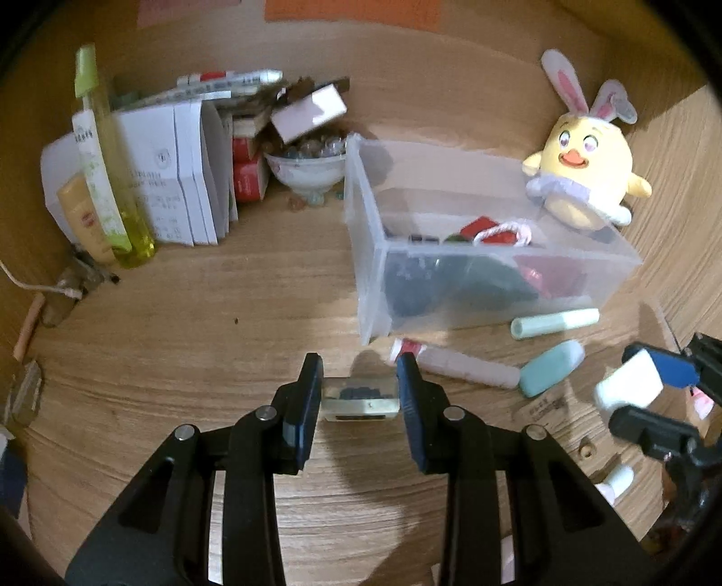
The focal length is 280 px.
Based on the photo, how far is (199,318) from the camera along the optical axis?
0.173 meters

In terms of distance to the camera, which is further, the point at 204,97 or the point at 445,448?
the point at 204,97

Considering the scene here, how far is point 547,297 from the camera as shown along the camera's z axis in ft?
0.568

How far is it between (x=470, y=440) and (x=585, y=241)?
0.290m

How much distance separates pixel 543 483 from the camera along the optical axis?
44 millimetres

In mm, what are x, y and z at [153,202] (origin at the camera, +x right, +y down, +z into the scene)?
(-187, -81, 190)

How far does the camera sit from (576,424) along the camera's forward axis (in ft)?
0.434

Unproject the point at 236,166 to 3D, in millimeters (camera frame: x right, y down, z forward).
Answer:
(-121, -121, 229)

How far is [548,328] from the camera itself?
0.178 m

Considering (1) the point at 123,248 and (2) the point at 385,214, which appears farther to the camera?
(2) the point at 385,214

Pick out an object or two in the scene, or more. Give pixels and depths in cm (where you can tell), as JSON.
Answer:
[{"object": "yellow bottle", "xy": [111, 180]}, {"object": "clear plastic bin", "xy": [474, 253]}, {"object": "teal case", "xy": [551, 368], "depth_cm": 15.1}, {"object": "small flowered tile", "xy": [361, 400], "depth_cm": 12.2}, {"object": "pale green stick", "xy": [555, 321], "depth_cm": 17.8}, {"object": "yellow chick plush", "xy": [582, 176], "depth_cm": 24.9}]

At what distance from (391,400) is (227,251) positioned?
0.619 feet

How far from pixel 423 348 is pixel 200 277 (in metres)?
0.179

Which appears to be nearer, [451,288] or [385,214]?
[451,288]

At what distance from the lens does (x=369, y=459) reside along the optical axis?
0.124 metres

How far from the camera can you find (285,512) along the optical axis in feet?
0.327

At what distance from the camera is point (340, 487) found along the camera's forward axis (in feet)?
0.367

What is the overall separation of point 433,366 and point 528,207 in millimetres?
263
